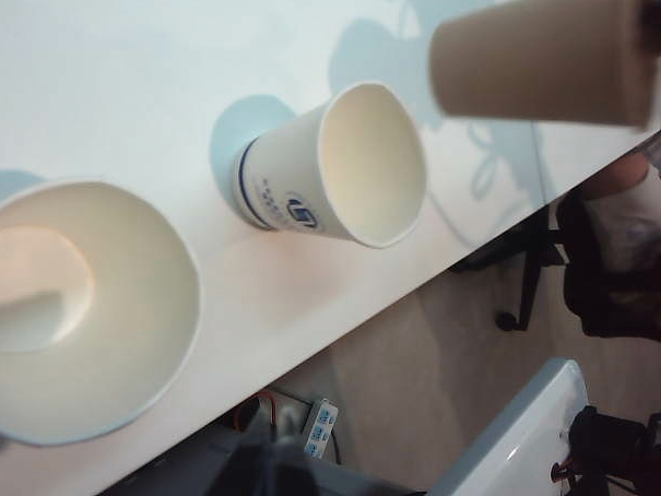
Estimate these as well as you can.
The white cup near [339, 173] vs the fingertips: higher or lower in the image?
higher
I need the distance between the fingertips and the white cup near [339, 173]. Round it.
7 in
